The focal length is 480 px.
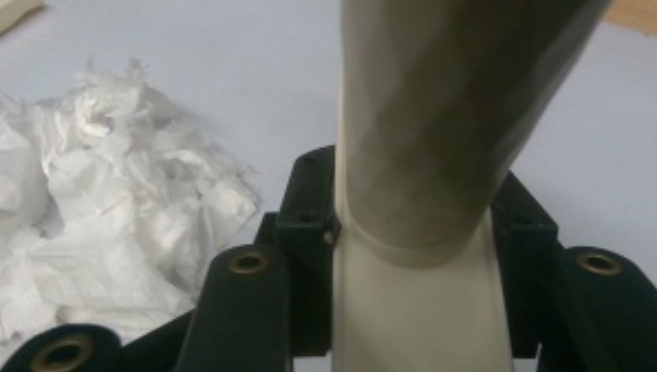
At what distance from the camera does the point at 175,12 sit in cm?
35.0

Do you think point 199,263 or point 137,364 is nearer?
point 137,364

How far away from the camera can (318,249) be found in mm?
81

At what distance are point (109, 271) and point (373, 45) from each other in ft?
0.617

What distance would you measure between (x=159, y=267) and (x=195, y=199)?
34 millimetres

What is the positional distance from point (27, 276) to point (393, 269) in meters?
0.210

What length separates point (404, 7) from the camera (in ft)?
0.134

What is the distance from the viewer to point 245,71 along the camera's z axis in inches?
12.05

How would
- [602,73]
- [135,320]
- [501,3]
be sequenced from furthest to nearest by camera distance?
[602,73] → [135,320] → [501,3]

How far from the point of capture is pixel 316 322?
83 mm

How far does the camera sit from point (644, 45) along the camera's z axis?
293 mm

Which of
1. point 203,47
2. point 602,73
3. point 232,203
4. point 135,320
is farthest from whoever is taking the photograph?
point 203,47

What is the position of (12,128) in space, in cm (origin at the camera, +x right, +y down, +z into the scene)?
(-15.9, -2.9, 24.5)

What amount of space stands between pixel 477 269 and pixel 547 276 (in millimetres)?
11

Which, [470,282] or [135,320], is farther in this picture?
[135,320]

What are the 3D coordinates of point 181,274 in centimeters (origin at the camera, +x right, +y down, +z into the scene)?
(-6.3, 3.8, 21.1)

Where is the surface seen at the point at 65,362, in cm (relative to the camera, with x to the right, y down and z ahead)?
(-3.2, 2.2, 6.1)

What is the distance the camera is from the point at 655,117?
25.8 centimetres

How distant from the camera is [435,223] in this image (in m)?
0.070

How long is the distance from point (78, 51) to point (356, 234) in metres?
0.321

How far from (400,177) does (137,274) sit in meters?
0.168

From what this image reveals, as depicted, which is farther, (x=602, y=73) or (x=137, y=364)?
(x=602, y=73)

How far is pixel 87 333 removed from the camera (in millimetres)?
64
